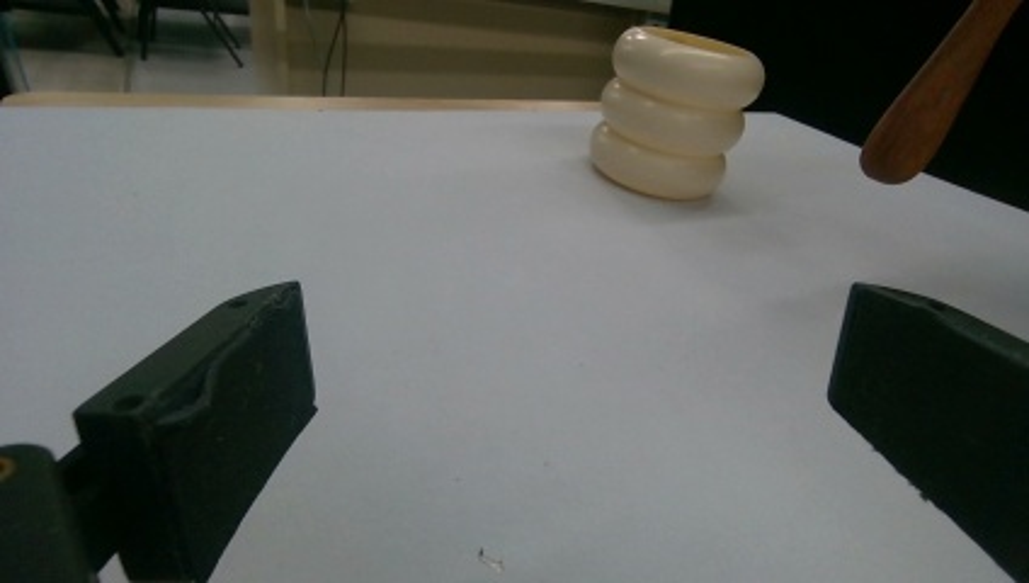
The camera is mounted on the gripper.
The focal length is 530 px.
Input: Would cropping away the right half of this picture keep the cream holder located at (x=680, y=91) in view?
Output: No.
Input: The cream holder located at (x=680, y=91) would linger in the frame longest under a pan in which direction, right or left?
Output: Right.
